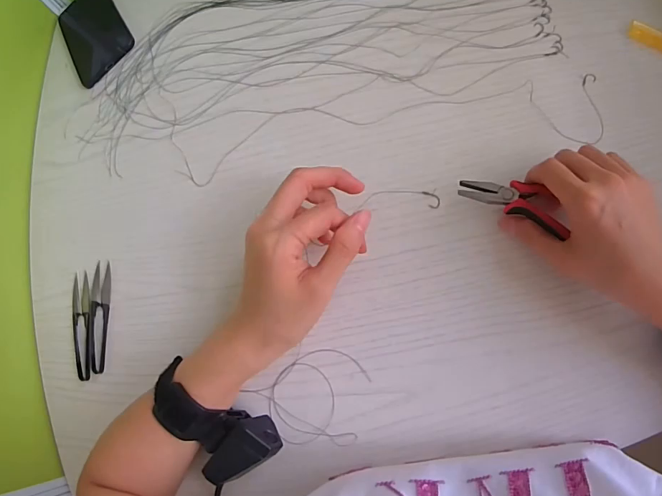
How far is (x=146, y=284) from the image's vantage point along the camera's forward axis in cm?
36.4

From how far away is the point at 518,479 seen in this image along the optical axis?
0.22 m

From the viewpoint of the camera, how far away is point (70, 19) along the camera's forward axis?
0.44 metres

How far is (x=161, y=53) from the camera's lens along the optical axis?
0.40 m

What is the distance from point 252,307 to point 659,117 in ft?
1.17

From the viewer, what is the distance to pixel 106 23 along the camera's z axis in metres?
0.43

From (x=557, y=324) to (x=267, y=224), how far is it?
21.4 centimetres

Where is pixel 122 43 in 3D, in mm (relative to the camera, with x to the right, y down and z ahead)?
(-241, -216, 415)

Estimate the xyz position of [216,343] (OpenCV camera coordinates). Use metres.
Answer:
(-0.080, 0.067, 0.295)

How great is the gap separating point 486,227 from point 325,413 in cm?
18.3

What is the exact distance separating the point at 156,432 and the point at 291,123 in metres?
0.27

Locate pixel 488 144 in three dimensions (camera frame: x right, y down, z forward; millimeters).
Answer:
(121, -79, 318)

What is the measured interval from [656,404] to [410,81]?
33.3 centimetres

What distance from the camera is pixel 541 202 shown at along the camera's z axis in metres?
0.28

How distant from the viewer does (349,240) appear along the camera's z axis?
27.2 cm

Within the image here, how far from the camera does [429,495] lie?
0.767ft

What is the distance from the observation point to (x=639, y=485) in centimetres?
19.5
